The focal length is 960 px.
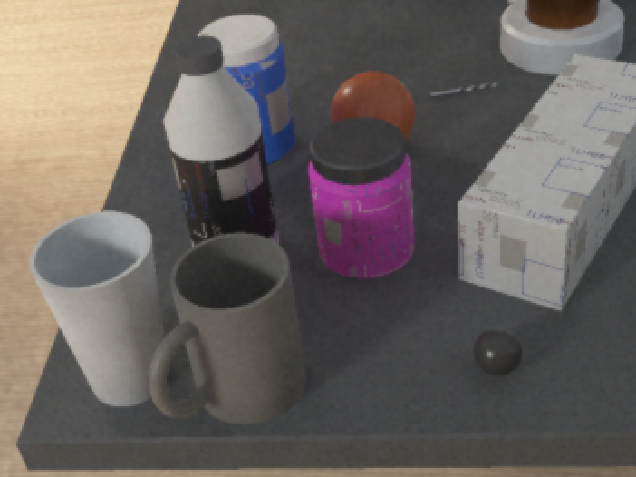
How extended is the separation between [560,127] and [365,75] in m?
0.16

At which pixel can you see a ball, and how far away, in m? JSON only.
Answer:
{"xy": [497, 350], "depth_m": 0.569}

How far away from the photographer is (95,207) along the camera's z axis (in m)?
1.88

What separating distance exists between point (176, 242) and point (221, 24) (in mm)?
178

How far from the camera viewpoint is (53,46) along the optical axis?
2472 mm

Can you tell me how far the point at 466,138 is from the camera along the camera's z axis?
31.00 inches

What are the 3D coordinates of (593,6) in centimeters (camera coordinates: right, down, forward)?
(23.5, -19.9, 83.6)

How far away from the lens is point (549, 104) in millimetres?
692

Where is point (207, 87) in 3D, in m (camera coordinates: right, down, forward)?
(-0.071, -0.096, 0.608)

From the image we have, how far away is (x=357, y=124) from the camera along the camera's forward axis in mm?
643

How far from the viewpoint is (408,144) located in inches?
31.10

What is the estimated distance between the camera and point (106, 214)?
57.3cm

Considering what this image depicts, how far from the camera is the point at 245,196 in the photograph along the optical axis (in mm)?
648
